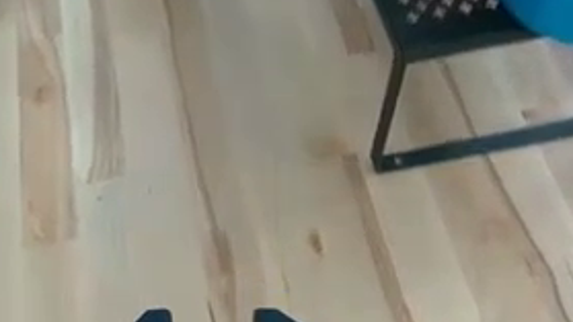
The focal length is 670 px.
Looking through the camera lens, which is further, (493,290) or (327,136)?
(327,136)

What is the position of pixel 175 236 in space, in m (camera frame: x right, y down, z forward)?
(-0.083, 0.056, 0.489)

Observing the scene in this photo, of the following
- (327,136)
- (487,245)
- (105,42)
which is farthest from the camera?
(105,42)

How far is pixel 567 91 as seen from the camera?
1.889 feet

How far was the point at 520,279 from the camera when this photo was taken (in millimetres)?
483

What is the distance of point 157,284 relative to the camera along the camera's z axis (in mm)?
467

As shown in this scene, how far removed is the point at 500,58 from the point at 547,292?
205 mm

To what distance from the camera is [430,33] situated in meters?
0.421

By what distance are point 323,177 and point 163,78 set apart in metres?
0.164

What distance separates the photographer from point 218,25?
1.997 feet

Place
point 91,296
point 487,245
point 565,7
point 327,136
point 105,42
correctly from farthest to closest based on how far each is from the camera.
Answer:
point 105,42
point 327,136
point 487,245
point 91,296
point 565,7

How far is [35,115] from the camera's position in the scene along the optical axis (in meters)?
0.548

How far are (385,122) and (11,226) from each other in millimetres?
286

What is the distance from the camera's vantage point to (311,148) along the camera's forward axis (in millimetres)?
537

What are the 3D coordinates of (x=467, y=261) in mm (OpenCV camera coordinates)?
(122, 71, 489)

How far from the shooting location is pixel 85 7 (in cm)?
62.0

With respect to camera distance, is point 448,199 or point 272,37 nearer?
point 448,199

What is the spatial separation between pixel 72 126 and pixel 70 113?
1.3cm

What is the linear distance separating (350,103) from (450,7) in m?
0.146

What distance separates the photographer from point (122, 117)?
0.549 metres

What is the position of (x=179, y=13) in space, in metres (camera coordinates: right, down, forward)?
(-0.099, -0.134, 0.616)

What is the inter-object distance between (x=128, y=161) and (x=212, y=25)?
15.7 centimetres
